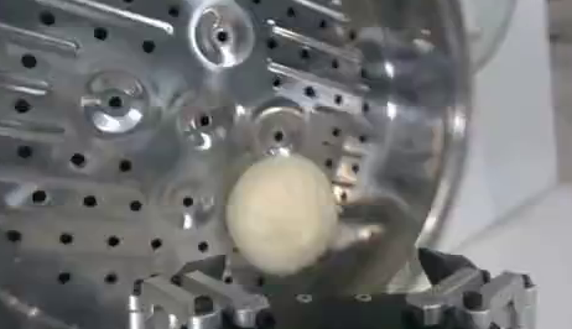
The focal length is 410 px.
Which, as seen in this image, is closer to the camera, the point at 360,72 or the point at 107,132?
the point at 107,132

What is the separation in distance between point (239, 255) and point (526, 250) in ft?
1.450

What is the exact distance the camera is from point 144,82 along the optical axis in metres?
0.235

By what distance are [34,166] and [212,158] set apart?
0.094 meters

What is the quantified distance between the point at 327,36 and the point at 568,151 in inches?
26.24

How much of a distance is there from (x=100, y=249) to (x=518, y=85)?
0.574 m

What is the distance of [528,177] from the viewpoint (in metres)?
0.617

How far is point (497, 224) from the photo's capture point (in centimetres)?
60.0

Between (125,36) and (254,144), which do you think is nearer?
(125,36)

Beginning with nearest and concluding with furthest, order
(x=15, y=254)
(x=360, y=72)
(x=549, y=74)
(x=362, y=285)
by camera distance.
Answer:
(x=15, y=254)
(x=362, y=285)
(x=360, y=72)
(x=549, y=74)

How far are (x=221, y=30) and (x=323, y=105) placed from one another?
8.6 cm

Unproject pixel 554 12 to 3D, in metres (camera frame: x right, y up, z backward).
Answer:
(0.825, 0.466, -1.208)

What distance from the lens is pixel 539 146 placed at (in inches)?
24.21

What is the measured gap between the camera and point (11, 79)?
0.209 m

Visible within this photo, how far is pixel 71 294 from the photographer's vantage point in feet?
0.788

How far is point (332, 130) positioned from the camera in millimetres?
293

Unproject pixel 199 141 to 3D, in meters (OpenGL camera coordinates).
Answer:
(-0.052, 0.014, -0.253)

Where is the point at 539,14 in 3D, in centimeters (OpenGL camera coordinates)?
(36.3, 21.5, -56.4)

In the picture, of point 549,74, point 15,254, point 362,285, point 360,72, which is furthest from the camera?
point 549,74

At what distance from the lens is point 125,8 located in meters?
0.225

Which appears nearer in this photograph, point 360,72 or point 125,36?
point 125,36

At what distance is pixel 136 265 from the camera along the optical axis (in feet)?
0.823

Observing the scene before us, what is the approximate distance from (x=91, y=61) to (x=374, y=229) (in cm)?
20.2
